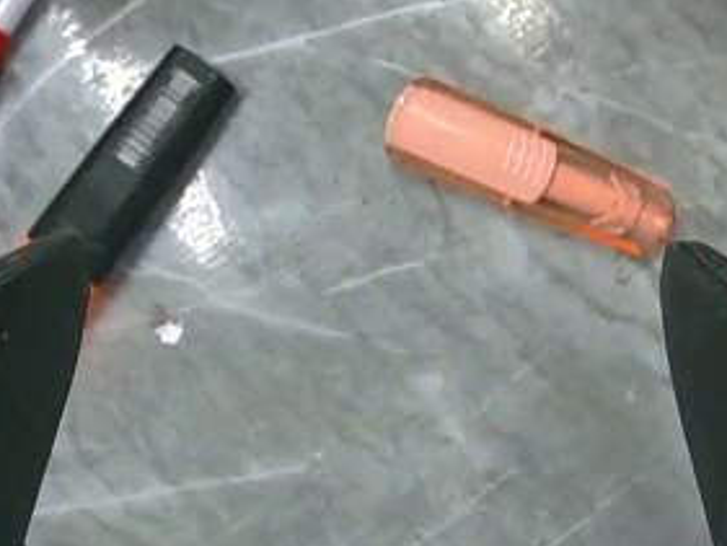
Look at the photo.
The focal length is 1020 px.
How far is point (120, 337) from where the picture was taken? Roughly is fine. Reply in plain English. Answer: The z-distance from the camera to point (120, 337) is 32 centimeters.
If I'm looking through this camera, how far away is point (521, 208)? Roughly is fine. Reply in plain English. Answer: The camera depth at point (521, 208) is 29 centimeters.
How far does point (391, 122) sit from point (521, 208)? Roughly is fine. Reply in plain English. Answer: Measured point to point, point (521, 208) and point (391, 122) are 4 centimeters apart.
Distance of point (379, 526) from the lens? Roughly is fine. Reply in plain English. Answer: Along the camera's viewing axis, point (379, 526) is 30 centimeters out.
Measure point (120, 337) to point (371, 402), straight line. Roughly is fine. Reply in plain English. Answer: The segment joining point (120, 337) and point (371, 402) has a length of 8 centimeters.
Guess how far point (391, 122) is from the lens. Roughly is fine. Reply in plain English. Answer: From the look of it, point (391, 122) is 29 centimeters from the camera.
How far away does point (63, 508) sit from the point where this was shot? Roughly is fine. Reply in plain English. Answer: In camera coordinates, point (63, 508) has a depth of 32 centimeters.
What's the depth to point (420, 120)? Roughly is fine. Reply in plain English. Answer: The camera sees point (420, 120) at a depth of 29 centimeters.
